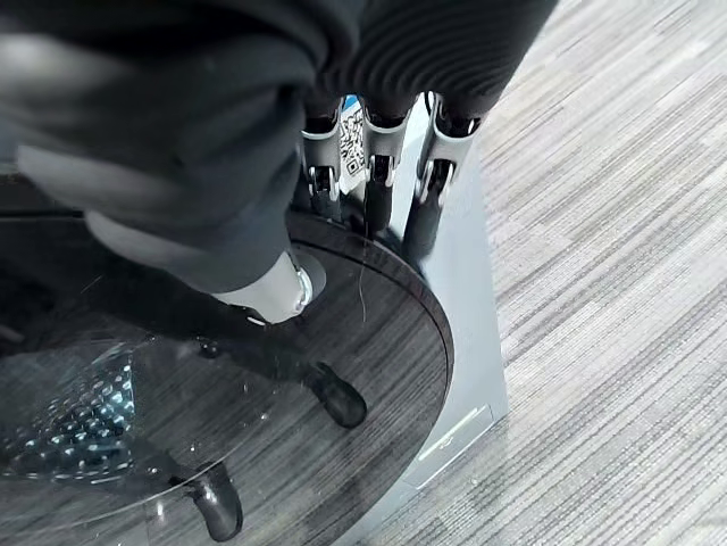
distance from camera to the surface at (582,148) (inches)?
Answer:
31.5in.
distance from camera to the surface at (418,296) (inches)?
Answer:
7.4in.
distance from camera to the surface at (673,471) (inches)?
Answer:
18.2in.
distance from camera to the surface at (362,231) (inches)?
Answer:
6.1in.
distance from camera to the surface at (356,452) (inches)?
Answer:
12.0in.
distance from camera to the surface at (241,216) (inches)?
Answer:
2.5in.
